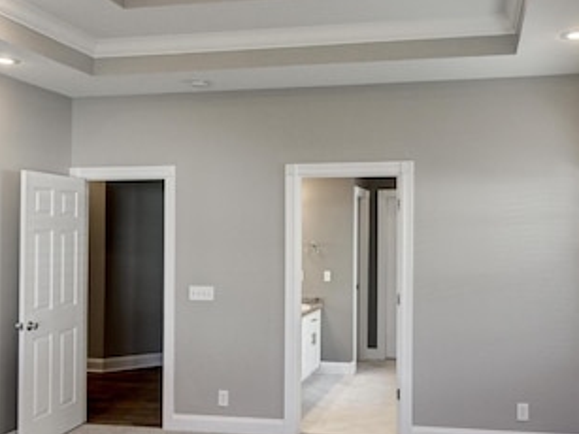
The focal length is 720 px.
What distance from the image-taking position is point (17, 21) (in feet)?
13.4

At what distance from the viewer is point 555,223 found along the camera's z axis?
491cm

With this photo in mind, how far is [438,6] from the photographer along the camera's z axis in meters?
4.05

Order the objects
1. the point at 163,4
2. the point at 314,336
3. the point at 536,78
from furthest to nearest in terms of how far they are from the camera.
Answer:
the point at 314,336 → the point at 536,78 → the point at 163,4

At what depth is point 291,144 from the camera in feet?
17.4

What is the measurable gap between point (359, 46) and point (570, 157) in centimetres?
165

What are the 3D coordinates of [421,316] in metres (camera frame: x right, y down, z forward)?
(0.93, 0.69, 5.09)

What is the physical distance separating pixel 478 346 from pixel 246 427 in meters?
1.79

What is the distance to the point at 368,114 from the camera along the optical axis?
204 inches

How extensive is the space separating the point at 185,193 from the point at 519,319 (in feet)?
8.44

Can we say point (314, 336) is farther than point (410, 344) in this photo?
Yes

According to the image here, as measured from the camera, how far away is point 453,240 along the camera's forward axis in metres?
5.05

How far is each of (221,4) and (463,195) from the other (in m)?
2.16

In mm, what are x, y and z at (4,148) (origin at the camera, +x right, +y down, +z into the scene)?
(-1922, -467, 4841)

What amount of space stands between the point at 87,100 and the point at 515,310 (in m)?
3.55

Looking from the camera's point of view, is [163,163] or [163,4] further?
[163,163]

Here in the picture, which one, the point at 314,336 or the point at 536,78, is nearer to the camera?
the point at 536,78

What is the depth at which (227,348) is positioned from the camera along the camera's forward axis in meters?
5.41

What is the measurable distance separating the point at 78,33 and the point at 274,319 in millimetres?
2421

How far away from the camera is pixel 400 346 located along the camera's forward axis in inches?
201

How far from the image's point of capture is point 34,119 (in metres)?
5.18

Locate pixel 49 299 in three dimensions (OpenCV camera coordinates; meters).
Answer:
(-1.69, 0.58, 5.10)

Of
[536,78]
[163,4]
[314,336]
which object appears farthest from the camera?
[314,336]
